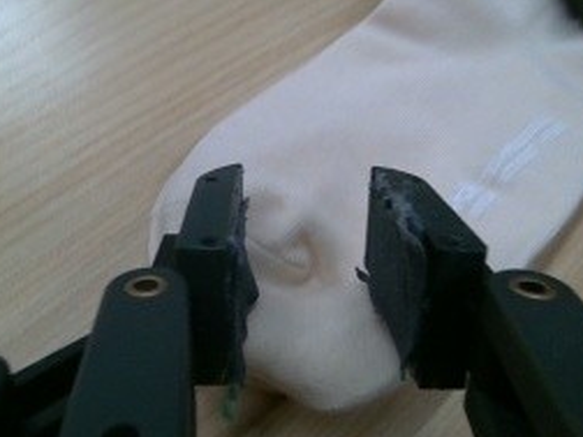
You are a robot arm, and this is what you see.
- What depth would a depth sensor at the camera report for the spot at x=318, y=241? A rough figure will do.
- around 10 cm
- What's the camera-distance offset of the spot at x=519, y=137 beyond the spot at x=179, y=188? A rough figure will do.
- around 2 cm
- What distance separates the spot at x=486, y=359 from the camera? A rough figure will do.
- around 7 cm
